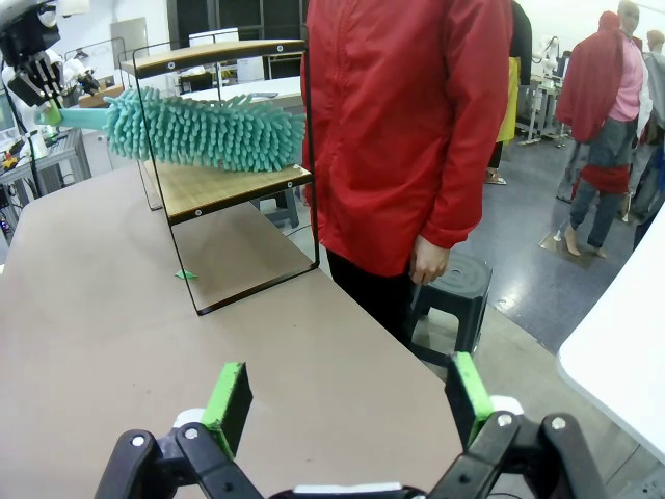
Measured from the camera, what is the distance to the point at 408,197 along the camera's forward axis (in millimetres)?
629

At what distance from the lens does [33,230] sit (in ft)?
2.45

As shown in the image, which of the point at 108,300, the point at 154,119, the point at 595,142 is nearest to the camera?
the point at 154,119

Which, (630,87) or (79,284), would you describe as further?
(630,87)

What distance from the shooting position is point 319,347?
0.47 meters

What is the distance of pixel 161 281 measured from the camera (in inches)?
22.86

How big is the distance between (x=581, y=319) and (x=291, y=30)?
23.249 ft

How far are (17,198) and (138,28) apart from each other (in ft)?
14.33

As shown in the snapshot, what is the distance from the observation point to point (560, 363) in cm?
42.5

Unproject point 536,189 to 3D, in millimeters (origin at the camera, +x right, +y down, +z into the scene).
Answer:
(1701, -579, 2773)

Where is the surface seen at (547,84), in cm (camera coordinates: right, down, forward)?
(238.2, -193.7, 336.9)

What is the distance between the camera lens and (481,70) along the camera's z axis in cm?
47.2

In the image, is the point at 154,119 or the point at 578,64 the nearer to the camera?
the point at 154,119

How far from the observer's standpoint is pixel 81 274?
0.59 metres

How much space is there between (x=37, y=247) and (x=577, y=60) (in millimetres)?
2386

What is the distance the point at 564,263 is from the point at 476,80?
1893 mm

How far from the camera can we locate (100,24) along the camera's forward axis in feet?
14.08

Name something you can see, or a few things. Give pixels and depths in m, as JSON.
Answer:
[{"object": "red jacket", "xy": [405, 136], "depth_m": 0.587}]
